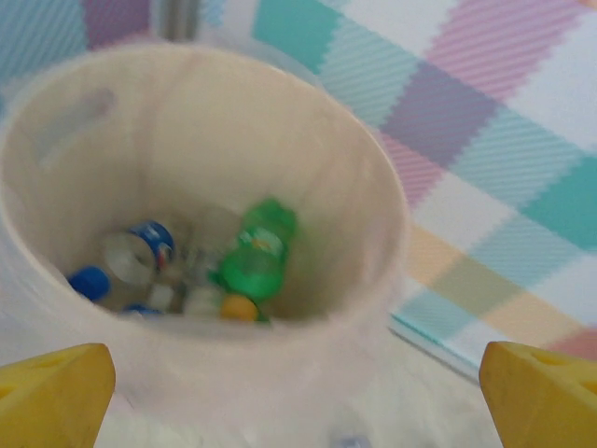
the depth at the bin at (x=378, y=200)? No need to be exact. approx. 0.30 m
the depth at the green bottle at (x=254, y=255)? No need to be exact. approx. 0.35 m
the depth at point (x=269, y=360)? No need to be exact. approx. 0.18 m
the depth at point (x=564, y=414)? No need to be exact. approx. 0.07 m
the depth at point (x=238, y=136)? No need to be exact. approx. 0.38 m
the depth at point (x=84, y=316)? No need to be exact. approx. 0.16 m
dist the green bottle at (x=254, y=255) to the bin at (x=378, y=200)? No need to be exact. approx. 0.13 m
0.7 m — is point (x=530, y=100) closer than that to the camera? yes
